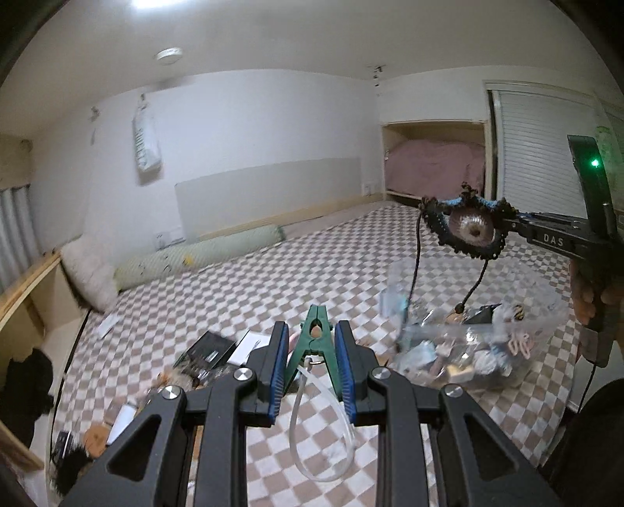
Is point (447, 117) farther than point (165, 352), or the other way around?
point (447, 117)

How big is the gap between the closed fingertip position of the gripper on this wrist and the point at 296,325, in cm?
55.5

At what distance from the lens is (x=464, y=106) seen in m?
0.893

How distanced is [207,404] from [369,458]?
39.2 centimetres

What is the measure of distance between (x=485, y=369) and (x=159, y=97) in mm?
1542

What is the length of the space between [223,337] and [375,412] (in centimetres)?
59.2

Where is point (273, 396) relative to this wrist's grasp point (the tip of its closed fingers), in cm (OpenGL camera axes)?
(-1.2, -0.9, 5.7)

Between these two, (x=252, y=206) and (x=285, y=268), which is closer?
(x=285, y=268)

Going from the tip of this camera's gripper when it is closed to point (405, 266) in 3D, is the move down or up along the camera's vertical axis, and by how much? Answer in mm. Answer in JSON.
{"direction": "up", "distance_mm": 37}

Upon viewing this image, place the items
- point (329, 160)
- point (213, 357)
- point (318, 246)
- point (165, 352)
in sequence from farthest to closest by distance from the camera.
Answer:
1. point (329, 160)
2. point (318, 246)
3. point (165, 352)
4. point (213, 357)

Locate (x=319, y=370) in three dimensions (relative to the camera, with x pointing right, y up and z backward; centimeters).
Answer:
(2.3, -23.4, -51.3)

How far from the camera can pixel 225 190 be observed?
3.760ft

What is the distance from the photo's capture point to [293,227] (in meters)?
1.400

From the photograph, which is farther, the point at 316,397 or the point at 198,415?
the point at 316,397

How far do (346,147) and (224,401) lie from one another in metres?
1.612

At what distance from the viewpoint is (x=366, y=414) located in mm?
66

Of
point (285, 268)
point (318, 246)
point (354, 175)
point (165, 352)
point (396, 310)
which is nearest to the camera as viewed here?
point (396, 310)

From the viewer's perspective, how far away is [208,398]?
0.069 metres

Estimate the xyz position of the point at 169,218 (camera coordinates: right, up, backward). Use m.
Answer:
(-0.708, 0.247, -1.041)

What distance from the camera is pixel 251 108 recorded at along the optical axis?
3.406 feet

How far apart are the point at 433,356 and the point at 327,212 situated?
1.245 meters

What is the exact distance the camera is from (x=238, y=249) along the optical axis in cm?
113.8

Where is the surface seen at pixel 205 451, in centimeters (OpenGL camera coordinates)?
(-2.7, -4.8, -4.4)

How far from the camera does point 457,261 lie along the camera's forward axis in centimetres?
50.0

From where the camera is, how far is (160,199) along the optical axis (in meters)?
0.985

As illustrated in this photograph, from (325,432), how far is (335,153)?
4.785ft

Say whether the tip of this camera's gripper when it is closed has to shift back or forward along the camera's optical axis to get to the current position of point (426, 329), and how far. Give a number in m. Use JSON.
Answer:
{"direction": "forward", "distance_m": 0.193}
